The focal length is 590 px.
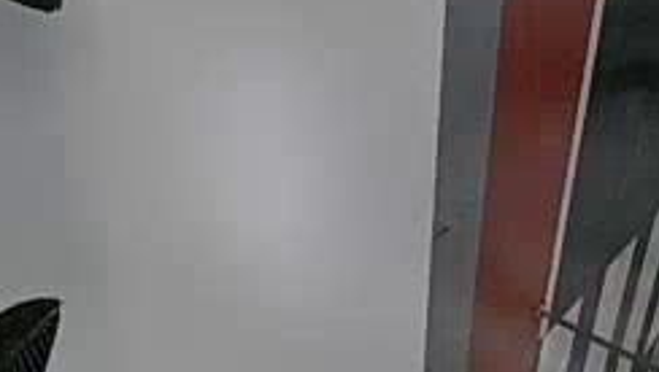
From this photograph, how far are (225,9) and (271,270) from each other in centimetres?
17.7

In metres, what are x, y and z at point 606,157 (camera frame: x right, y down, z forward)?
(1.615, -0.171, 3.522)

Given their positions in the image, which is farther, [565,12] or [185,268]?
[565,12]

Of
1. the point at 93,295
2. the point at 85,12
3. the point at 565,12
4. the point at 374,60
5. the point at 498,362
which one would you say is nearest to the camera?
the point at 85,12

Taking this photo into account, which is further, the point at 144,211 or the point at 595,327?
the point at 595,327

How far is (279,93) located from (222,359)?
179 mm

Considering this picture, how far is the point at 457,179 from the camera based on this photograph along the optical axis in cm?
226.2

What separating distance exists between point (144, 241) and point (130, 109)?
74 mm

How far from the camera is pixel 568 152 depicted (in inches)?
119.47

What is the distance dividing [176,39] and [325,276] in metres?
0.220

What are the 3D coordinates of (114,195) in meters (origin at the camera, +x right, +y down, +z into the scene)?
(-0.107, 0.005, 0.285)

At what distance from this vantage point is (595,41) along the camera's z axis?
284.0 cm

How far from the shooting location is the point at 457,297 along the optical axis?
8.575 feet

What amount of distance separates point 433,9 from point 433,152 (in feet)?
0.391

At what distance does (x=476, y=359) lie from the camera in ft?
9.964

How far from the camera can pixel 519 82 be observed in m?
2.380

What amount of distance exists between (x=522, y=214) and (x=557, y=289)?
1038mm

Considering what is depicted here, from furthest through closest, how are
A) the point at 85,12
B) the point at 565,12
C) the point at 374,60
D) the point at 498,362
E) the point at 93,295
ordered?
the point at 498,362 → the point at 565,12 → the point at 374,60 → the point at 93,295 → the point at 85,12

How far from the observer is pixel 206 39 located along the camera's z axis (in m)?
0.291

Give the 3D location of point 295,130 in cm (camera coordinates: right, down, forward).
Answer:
(-2.1, -3.4, 36.0)

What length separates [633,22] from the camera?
3.144 meters

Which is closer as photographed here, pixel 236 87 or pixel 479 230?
pixel 236 87

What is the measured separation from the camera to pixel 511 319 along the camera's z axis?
3223 mm
